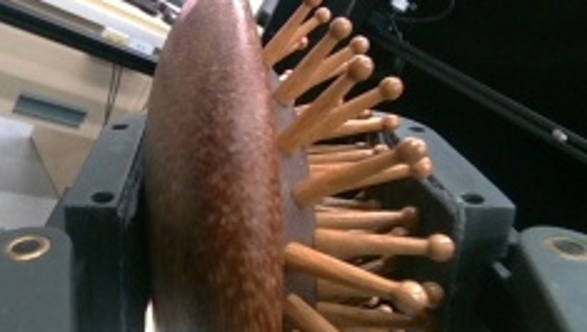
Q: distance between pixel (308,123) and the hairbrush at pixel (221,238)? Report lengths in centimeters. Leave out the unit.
3.4
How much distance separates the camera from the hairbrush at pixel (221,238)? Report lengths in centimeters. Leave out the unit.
6.7
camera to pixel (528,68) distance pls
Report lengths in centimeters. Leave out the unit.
129.8
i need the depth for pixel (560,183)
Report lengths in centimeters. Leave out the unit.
121.9
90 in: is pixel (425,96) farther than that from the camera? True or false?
false
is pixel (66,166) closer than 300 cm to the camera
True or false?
true
